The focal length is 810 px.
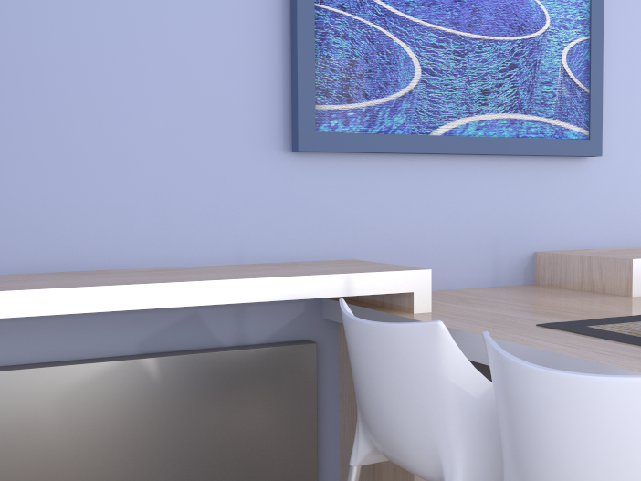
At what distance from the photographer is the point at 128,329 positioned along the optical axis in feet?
7.84

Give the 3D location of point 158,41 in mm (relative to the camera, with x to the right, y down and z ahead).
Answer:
(-482, -592, 2395)

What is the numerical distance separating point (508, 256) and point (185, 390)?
1304 millimetres

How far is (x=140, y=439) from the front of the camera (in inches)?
92.0

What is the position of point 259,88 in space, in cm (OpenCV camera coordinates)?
(-19, -48, 254)

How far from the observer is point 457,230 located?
290 centimetres

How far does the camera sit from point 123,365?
2.31m

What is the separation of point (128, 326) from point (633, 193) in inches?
80.8

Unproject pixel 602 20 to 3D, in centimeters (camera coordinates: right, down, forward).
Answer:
(104, -82, 305)

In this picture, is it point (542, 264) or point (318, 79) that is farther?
point (542, 264)

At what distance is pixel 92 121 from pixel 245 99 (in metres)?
0.48

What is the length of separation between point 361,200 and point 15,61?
116 cm

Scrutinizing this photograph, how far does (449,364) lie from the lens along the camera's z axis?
166 centimetres

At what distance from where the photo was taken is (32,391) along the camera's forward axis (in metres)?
2.20

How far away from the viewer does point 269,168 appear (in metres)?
2.57

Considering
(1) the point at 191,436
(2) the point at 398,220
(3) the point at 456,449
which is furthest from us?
(2) the point at 398,220

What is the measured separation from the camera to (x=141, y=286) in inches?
76.3

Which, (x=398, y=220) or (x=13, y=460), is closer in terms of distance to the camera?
(x=13, y=460)

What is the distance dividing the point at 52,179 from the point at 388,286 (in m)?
1.00

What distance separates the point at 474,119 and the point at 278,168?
28.9 inches

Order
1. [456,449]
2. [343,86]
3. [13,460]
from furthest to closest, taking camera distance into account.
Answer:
[343,86] > [13,460] > [456,449]

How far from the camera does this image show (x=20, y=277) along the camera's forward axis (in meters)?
2.15

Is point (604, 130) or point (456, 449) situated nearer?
point (456, 449)
